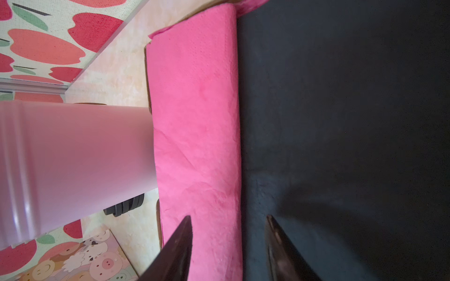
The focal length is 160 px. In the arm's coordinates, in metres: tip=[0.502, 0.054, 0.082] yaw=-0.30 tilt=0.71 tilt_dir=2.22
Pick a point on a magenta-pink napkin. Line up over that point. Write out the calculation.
Magenta-pink napkin: pixel (194, 121)
Going straight down, the gripper lands at: (242, 211)
Offset right in the image: about -0.040 m
Offset up in the image: about 0.059 m
Image right, in the arm's axes = (cos(yaw), sin(yaw)) = (cos(-0.30), sin(-0.30)) = (0.955, -0.296)
Image up, in the arm's axes = (-sin(yaw), cos(yaw)) = (0.296, 0.955)
Move = offset right * image right + offset up * image up = -0.040 * (0.955, -0.296) + 0.059 * (0.296, 0.955) = (-0.021, 0.068) m
Target = tip + move = (0.502, 0.054) + (-0.021, 0.068) = (0.481, 0.122) m
Length of the move = sqrt((-0.021)^2 + 0.068^2) = 0.071 m
Already lined up (within 0.02 m)? 0.071 >= 0.02, so no
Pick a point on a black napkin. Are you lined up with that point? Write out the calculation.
Black napkin: pixel (341, 121)
Going straight down, the gripper lands at: (242, 211)
Offset right in the image: about 0.053 m
Offset up in the image: about 0.058 m
Image right, in the arm's axes = (cos(yaw), sin(yaw)) = (cos(-0.30), sin(-0.30)) = (0.955, -0.296)
Image up, in the arm's axes = (-sin(yaw), cos(yaw)) = (0.296, 0.955)
Move = offset right * image right + offset up * image up = 0.053 * (0.955, -0.296) + 0.058 * (0.296, 0.955) = (0.068, 0.040) m
Target = tip + move = (0.502, 0.054) + (0.068, 0.040) = (0.570, 0.094) m
Length of the move = sqrt(0.068^2 + 0.040^2) = 0.079 m
Lined up (within 0.02 m)? 0.079 >= 0.02, so no
